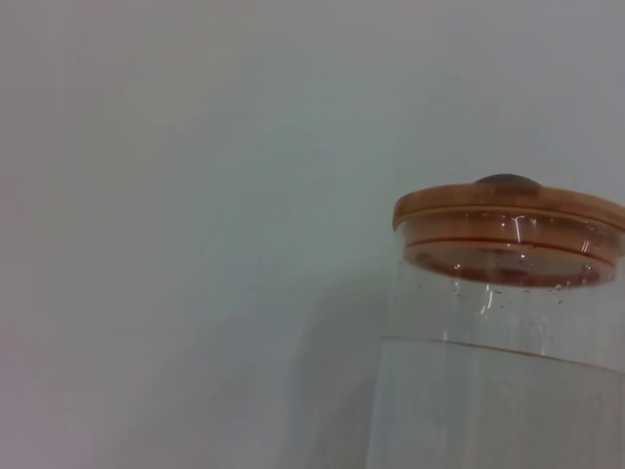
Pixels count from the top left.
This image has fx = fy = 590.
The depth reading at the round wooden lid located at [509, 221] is 13 inches.
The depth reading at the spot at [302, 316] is 18 inches.
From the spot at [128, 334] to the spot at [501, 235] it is 11 inches.
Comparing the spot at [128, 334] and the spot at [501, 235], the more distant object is the spot at [128, 334].
